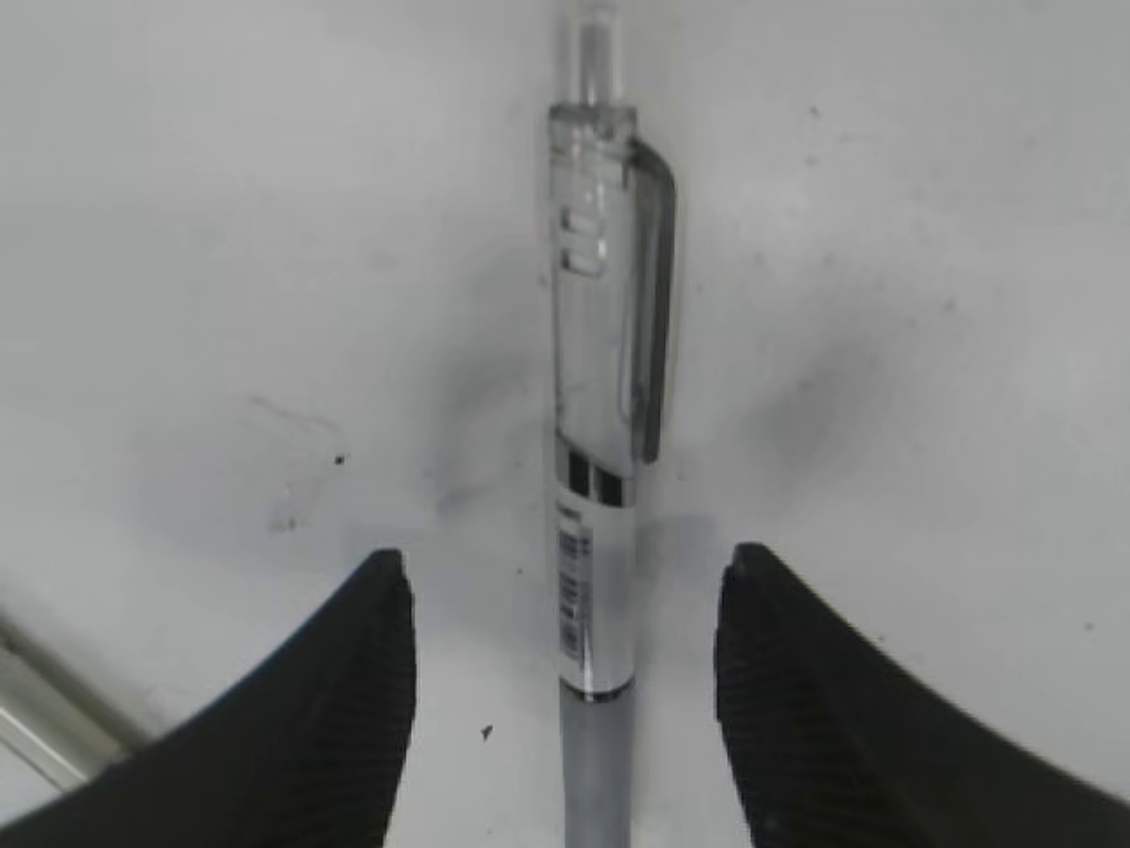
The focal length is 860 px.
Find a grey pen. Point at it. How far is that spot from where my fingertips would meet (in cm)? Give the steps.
Where the fingertips would meet: at (560, 571), depth: about 12.1 cm
Grey pen: at (610, 184), depth: about 10.3 cm
Forward = object depth - fingertip depth = 10.3 - 12.1 = -1.8 cm
Right of the fingertips: about 0.6 cm
Down from the fingertips: about -5.0 cm
Straight-line distance = sqrt(forward^2 + right^2 + down^2) = sqrt((-1.8)^2 + 0.6^2 + (-5.0)^2) = 5.3 cm
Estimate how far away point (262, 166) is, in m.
0.112
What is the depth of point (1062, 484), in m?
0.127
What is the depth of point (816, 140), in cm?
10.9
